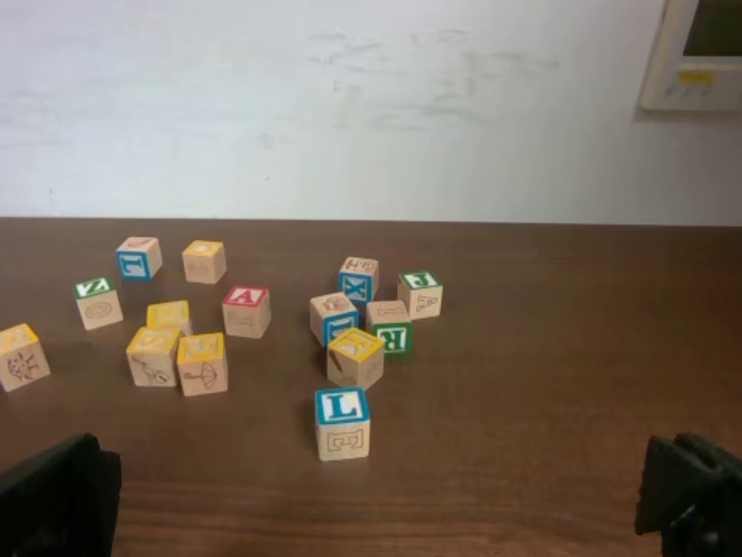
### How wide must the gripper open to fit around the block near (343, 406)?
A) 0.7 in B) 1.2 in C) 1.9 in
B

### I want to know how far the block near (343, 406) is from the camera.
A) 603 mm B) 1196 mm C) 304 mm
C

